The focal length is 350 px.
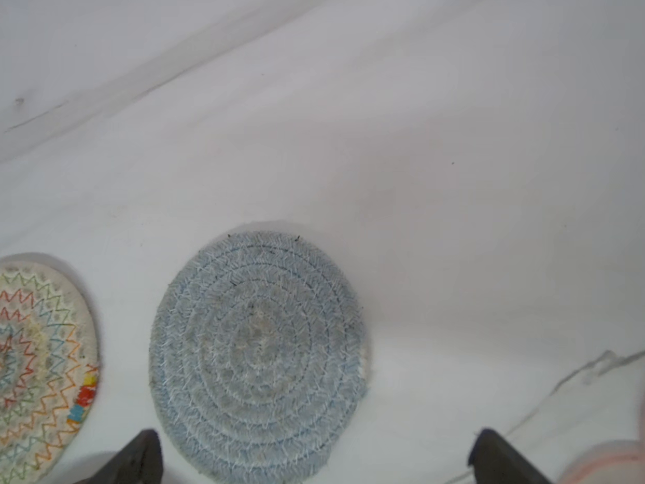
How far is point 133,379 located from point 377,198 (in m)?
0.146

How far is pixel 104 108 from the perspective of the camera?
0.202 m

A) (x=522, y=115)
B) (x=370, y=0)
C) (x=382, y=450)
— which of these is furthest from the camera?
(x=370, y=0)

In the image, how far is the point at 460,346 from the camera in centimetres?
15.8

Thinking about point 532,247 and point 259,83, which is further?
point 259,83

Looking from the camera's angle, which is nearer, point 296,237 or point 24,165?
point 296,237

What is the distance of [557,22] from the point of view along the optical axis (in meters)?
0.189

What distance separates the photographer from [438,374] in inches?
6.15

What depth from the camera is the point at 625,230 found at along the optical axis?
16.3cm

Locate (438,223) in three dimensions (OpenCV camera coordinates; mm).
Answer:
(56, -8, 170)

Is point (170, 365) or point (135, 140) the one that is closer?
point (170, 365)

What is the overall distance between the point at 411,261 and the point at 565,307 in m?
0.069

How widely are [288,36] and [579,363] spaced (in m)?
0.211

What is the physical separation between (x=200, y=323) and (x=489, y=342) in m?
0.134

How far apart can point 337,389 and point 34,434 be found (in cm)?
15.0

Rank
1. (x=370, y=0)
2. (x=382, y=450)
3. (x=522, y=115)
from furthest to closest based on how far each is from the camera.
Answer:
(x=370, y=0) → (x=522, y=115) → (x=382, y=450)

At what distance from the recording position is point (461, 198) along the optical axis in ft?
0.565

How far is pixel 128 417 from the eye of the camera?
0.536 ft

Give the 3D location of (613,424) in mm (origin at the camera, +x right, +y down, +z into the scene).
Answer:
(121, 71, 146)

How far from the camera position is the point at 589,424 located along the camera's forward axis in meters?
0.147

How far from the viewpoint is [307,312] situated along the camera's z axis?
163mm

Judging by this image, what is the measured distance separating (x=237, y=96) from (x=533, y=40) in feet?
0.525

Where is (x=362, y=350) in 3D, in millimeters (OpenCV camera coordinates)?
(18, 47, 160)
